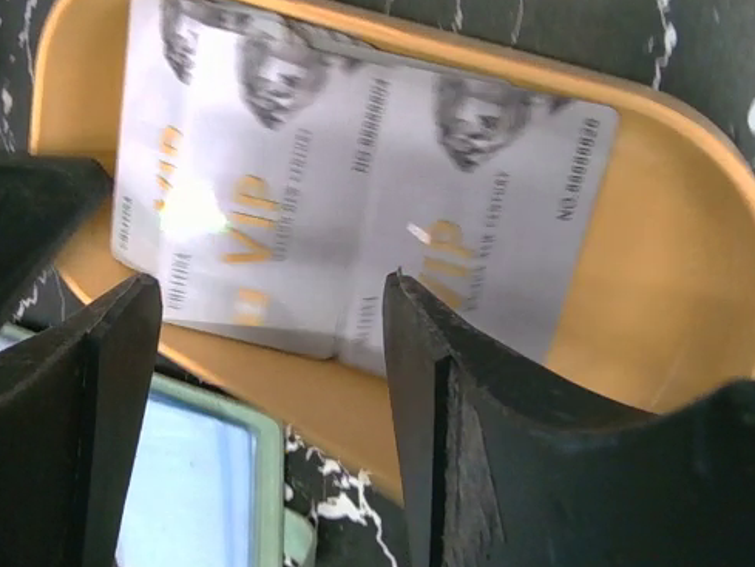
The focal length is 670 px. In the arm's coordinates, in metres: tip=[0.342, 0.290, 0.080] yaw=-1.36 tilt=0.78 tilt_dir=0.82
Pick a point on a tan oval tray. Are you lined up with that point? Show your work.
Tan oval tray: at (697, 297)
Going straight down, the gripper lands at: (344, 240)
Error right in the picture: about 0.086 m
Error up in the picture: about -0.006 m
Picture right, in the arm's axes = (cos(yaw), sin(yaw)) = (cos(-1.36), sin(-1.36)) = (0.209, -0.978)
Picture up, in the arm's axes = (-sin(yaw), cos(yaw)) = (0.978, 0.209)
Move = error right * picture right + error up * picture up = 0.086 * (0.209, -0.978) + (-0.006) * (0.978, 0.209) = (0.012, -0.085) m
New position = tip + move = (0.342, 0.290) + (0.012, -0.085) = (0.354, 0.205) m
Length of the move = sqrt(0.012^2 + (-0.085)^2) = 0.086 m
Lined up (within 0.02 m)? 0.086 >= 0.02, so no
